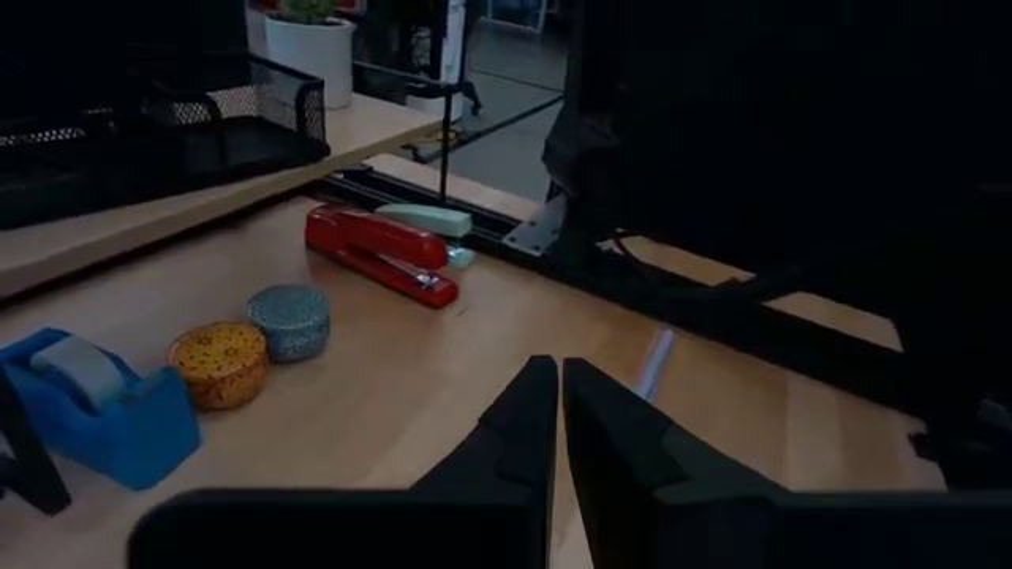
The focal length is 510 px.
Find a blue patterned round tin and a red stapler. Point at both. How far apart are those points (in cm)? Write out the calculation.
Blue patterned round tin: pixel (290, 307), depth ~ 40.7 cm
Red stapler: pixel (377, 245), depth ~ 51.6 cm
Offset in the image plane ~ 7.2 cm
Depth offset = 51.6 - 40.7 = 10.9 cm
Total distance = sqrt(offset in the image plane**2 + depth offset**2) = sqrt(7.2**2 + 10.9**2) = 13.1 cm
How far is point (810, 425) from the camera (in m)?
0.438
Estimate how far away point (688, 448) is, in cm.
6.7
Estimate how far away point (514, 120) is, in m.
3.641
